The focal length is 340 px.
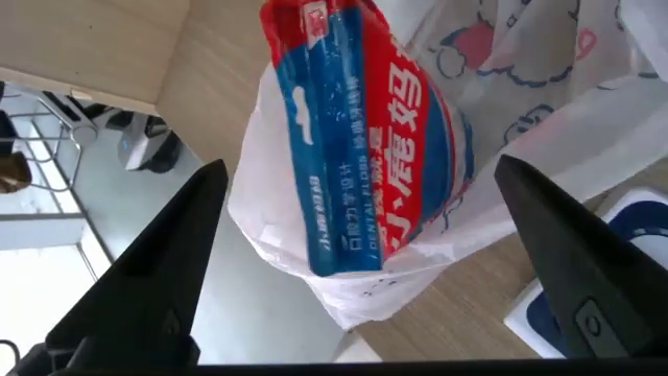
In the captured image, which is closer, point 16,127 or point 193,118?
point 193,118

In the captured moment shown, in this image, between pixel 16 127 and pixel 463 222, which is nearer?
pixel 463 222

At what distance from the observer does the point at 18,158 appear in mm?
2320

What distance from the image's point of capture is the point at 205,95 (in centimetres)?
44.1

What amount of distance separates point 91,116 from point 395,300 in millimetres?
1816

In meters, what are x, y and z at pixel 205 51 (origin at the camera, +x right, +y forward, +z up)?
(-0.169, 0.447, 0.179)

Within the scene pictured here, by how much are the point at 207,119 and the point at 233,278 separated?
49.37 inches

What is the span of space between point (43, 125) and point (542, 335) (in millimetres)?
3434

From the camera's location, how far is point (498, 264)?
24.1 cm

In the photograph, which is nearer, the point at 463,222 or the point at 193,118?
the point at 463,222

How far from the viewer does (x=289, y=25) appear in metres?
0.16

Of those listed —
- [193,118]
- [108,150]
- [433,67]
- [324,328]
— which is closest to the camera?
[433,67]

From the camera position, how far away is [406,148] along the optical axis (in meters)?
0.18

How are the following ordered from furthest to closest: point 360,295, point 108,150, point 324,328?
point 108,150 > point 324,328 > point 360,295

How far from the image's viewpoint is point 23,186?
7.771 feet

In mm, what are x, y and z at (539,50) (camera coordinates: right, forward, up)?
(131, 215, 87)

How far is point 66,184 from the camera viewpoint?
2.59m

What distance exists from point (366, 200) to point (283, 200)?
0.377ft

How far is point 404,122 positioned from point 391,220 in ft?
0.17

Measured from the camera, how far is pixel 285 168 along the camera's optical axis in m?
0.28

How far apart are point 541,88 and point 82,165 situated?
9.877 feet

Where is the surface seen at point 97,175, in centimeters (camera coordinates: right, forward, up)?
(-163.0, 234.1, 7.9)

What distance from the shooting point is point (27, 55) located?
0.40 m
